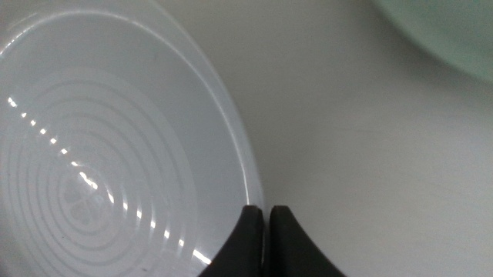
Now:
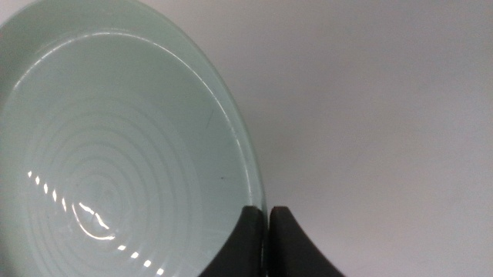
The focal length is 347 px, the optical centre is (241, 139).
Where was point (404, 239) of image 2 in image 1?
[477, 193]
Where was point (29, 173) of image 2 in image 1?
out of view
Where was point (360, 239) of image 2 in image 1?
[415, 190]
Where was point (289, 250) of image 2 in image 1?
on the gripper
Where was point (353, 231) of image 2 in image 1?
[407, 180]
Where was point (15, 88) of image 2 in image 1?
out of view
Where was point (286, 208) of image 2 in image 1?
on the gripper
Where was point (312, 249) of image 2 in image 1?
on the gripper
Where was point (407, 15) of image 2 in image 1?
out of view
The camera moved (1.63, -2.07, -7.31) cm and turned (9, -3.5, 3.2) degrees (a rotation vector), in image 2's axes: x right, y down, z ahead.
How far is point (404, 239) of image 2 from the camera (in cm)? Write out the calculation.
Match in image 1: (477, 193)
Lens distortion: small
Without the rotation = (477, 193) rotated by (-9, 3.5, -3.2) degrees = (523, 239)
Parallax in x = 523 - 404 = 119 px
Pixels from centre = 523 - 241 = 282 px
Depth = (focal length * move right - pixels from centre * move ahead) / parallax = (347 * 1.63 - 282 * (-7.31)) / 119 = (565.61 - (-2061.42)) / 119 = 2627.03 / 119 = 22.1 cm
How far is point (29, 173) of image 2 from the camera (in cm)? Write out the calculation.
Match in image 1: out of view, so can't triangulate
Depth by eye ≈ 17.4 cm
